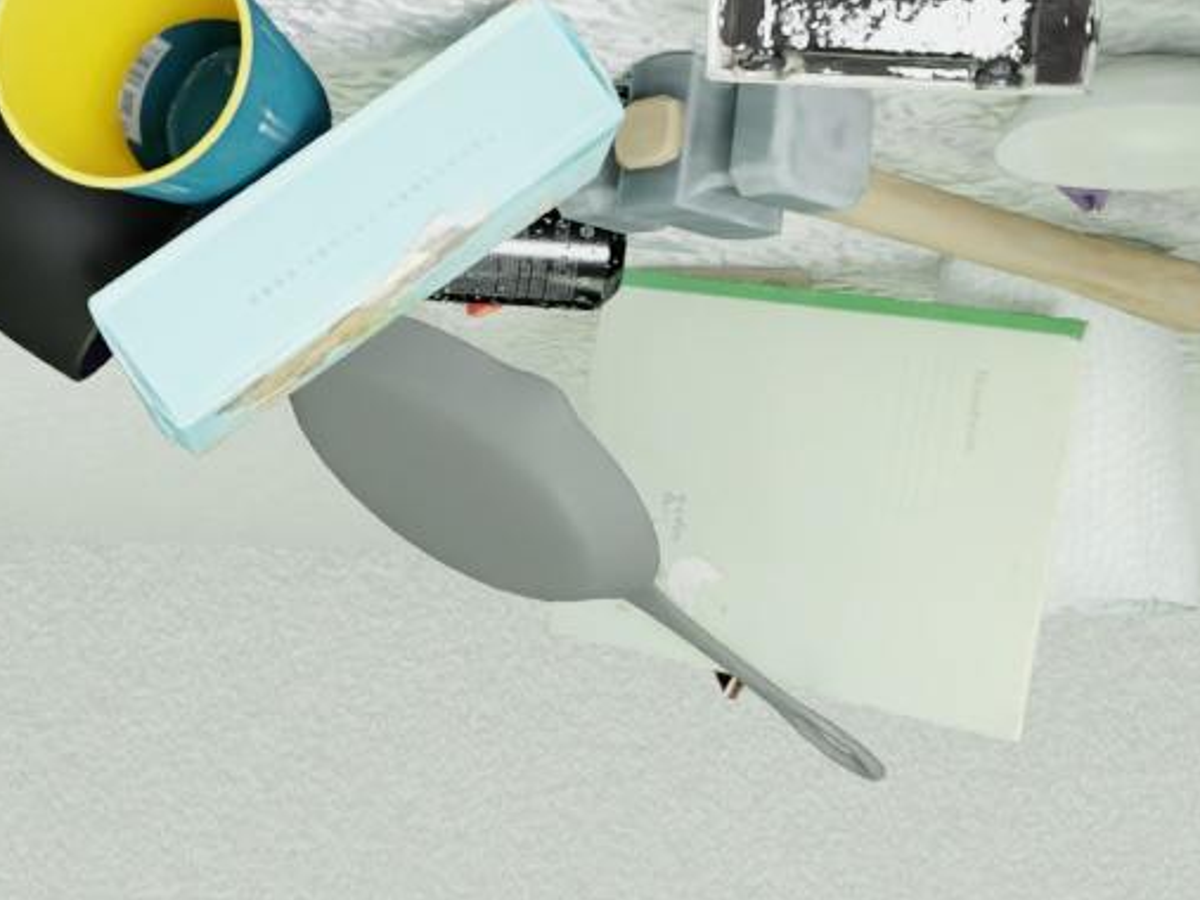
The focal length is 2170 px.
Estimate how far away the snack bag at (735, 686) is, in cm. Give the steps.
Endpoints: (665, 267), (743, 695)
True size ≈ 21.8 cm
Size in pixels = √((743 - 665)² + (695 - 267)²) = 435 px
Distance from the camera = focal length · true size / size in pixels = 2170 · 21.8 / 435 = 108.7 cm
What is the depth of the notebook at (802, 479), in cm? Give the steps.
Endpoints: (580, 404), (1063, 483)
True size ≈ 22.2 cm
Size in pixels = √((1063 - 580)² + (483 - 404)²) = 489 px
Distance from the camera = focal length · true size / size in pixels = 2170 · 22.2 / 489 = 98.5 cm
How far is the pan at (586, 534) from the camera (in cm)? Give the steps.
Endpoints: (338, 481), (869, 752)
True size ≈ 26.3 cm
Size in pixels = √((869 - 338)² + (752 - 481)²) = 596 px
Distance from the camera = focal length · true size / size in pixels = 2170 · 26.3 / 596 = 95.8 cm
